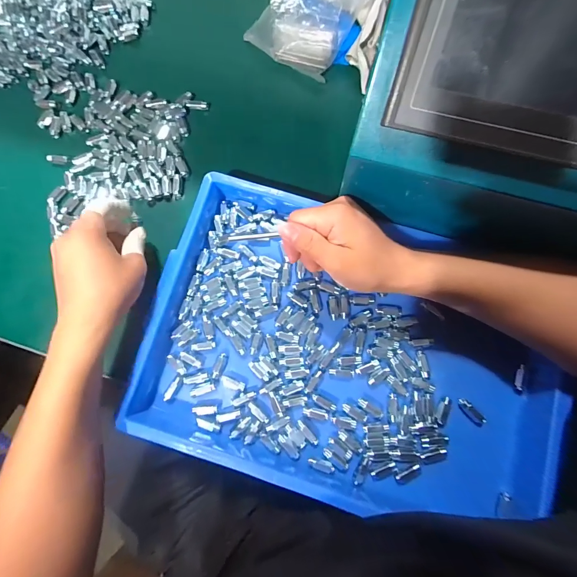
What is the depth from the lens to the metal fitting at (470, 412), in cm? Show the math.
Edge pixels: (458, 399), (483, 424)
Actual size across the view ≈ 3.8 cm
Size in the image = sqrt((483 - 458)^2 + (424 - 399)^2) = 35 px
Focal length ≈ 330 px
Depth = focal length * actual size / size in the image = 330 * 3.8 / 35 = 35.8 cm
